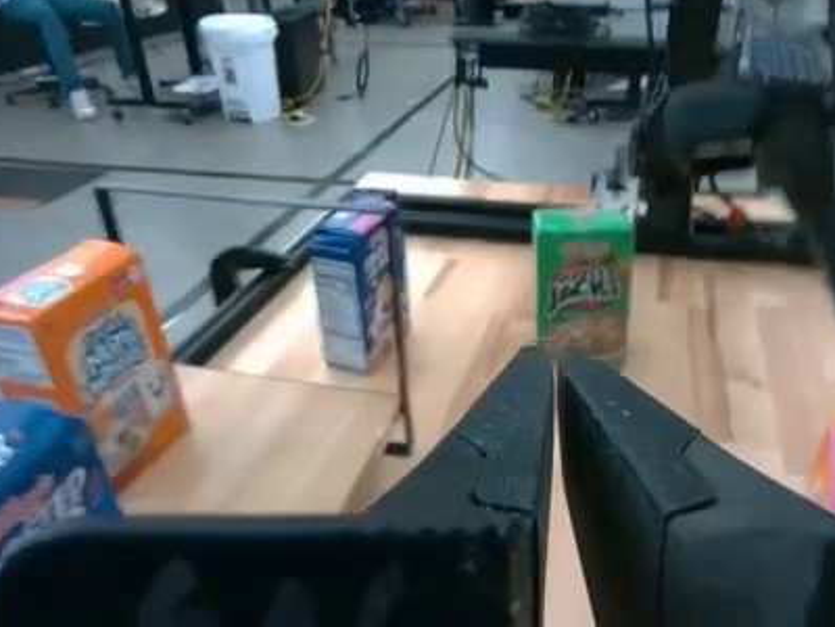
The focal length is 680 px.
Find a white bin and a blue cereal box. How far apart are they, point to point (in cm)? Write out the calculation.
White bin: at (239, 34), depth ≈ 391.0 cm
Blue cereal box: at (358, 258), depth ≈ 49.9 cm
Gap across the image ≈ 188.5 cm
Depth gap = 391.0 - 49.9 = 341.1 cm
Distance = √(gap across the image² + depth gap²) = √(188.5² + 341.1²) = 389.7 cm
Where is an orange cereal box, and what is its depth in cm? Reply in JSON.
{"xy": [65, 324], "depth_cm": 32.8}
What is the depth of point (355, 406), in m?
0.439
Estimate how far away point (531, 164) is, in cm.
328.6
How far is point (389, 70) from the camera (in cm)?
508.0
